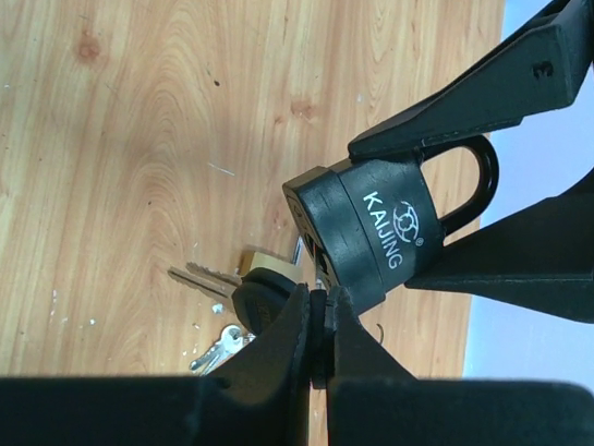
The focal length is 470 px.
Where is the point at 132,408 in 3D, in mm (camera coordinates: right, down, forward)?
(-11, 13, 33)

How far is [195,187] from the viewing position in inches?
12.16

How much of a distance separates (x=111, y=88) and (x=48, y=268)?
0.100 metres

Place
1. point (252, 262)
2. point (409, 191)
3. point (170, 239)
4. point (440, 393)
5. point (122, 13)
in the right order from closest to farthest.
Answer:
point (440, 393), point (409, 191), point (122, 13), point (170, 239), point (252, 262)

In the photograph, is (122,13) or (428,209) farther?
(122,13)

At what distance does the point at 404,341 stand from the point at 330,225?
1.338 feet

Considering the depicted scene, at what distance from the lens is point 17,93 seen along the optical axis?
233 mm

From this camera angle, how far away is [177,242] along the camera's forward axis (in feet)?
0.987

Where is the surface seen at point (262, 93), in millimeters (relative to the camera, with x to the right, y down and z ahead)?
(-24, -94, 346)

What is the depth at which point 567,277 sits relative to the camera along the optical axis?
0.148 meters

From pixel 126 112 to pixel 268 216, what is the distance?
126mm

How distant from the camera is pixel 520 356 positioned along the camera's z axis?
643 mm

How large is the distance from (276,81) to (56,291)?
206 mm

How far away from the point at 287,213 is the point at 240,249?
0.054 metres

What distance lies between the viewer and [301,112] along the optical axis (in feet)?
1.243

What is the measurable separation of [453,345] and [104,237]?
52.8 centimetres

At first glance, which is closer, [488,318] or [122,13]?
[122,13]

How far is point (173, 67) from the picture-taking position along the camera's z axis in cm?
29.2

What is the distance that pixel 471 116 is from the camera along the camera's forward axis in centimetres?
13.9

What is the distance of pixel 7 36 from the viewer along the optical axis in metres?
0.229

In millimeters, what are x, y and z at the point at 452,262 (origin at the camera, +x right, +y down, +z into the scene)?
(62, 15, 180)

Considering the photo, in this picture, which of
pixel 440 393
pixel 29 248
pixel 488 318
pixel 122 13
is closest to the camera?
pixel 440 393
